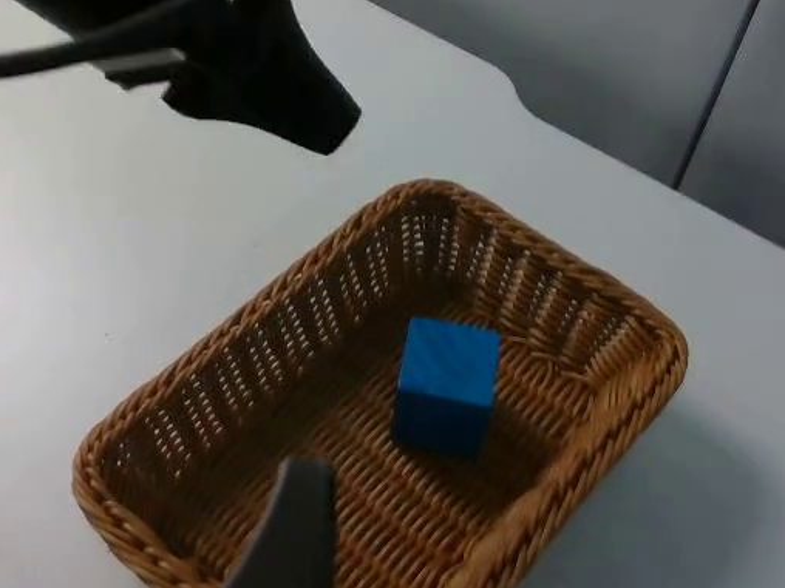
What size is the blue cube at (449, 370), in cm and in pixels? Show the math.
Real size ≈ 7.1 cm
Edges: (435, 452), (457, 325)
Size in pixels = √((457 − 435)² + (452 − 325)²) = 129 px
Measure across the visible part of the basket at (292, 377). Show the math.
Real size ≈ 20.2 cm
Edges: (269, 285), (512, 586)
Size in pixels = √((512 − 269)² + (586 − 285)²) = 387 px
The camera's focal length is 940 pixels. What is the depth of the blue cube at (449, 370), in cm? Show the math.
Depth = focal length × real size / size in pixels = 940 × 7.1 / 129 = 51.7 cm
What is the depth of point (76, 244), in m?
0.631
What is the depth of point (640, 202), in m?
0.666
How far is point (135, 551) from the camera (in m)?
0.421
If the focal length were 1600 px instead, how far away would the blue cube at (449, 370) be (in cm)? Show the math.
Depth = focal length × real size / size in pixels = 1600 × 7.1 / 129 = 88.1 cm
